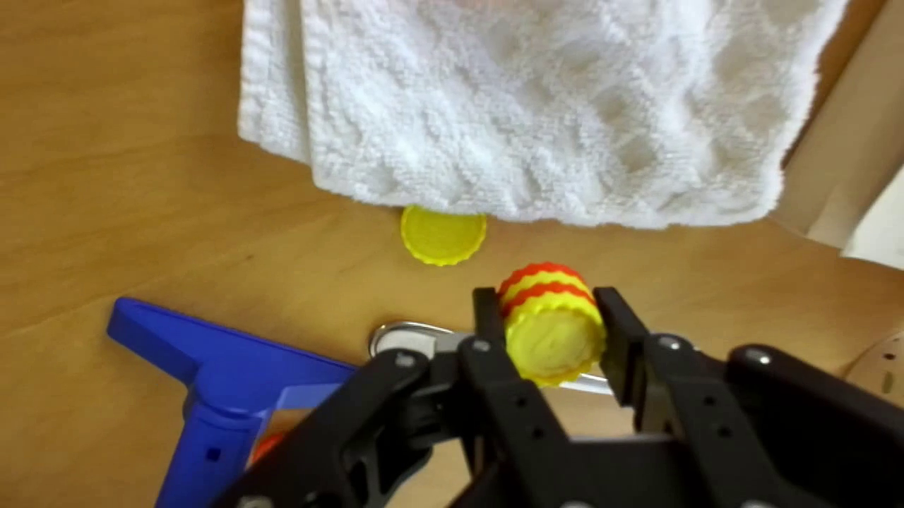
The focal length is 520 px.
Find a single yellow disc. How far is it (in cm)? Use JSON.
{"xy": [443, 240], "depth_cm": 19.4}
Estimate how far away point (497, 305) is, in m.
0.15
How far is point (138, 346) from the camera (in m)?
0.19
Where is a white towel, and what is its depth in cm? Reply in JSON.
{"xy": [537, 119], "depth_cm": 16.3}
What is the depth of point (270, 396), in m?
0.18
